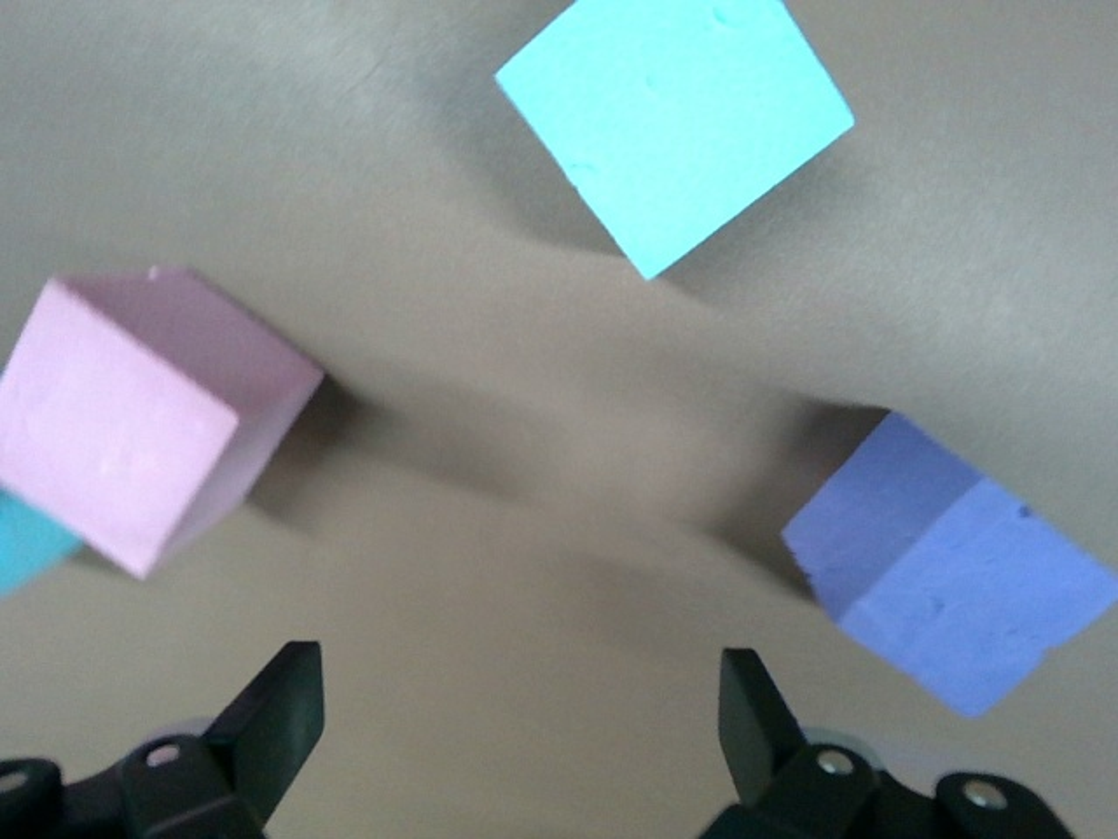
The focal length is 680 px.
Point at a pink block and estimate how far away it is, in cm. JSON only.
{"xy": [149, 397], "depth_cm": 18.3}
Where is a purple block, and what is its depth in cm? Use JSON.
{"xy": [926, 560], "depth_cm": 19.1}
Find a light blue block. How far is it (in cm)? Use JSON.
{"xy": [673, 109], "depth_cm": 15.5}
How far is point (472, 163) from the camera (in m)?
0.217
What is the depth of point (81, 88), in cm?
21.4
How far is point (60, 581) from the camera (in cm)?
27.1
